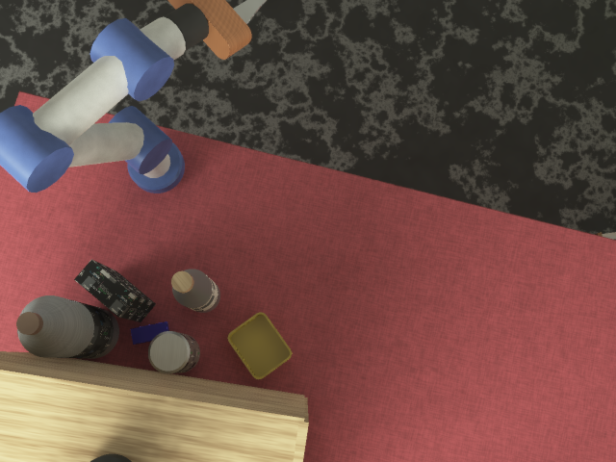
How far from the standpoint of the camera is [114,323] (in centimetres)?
125.9

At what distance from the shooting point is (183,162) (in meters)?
1.319

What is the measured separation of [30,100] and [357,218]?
636 millimetres

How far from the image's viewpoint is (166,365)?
3.792 ft

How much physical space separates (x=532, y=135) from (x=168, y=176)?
1.250 m

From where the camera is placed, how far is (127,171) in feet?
4.382

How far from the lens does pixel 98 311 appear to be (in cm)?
120.2

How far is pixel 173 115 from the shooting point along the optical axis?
2159 millimetres

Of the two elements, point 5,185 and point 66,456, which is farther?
point 5,185

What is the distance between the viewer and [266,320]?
4.222 ft

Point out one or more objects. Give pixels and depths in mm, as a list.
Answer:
- tray (259, 346): 1279 mm
- block (148, 332): 1270 mm

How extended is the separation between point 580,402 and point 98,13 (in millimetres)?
1722

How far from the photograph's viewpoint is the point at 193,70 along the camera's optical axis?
2.183 m

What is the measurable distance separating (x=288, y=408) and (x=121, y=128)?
1.630 ft

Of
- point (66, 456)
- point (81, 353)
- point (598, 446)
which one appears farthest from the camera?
point (598, 446)

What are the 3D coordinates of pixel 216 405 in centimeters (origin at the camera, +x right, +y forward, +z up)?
(-9.1, 73.8, -17.4)

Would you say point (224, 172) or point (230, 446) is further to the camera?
point (224, 172)

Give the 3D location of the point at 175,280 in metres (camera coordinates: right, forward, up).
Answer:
(-0.191, 1.070, -0.071)
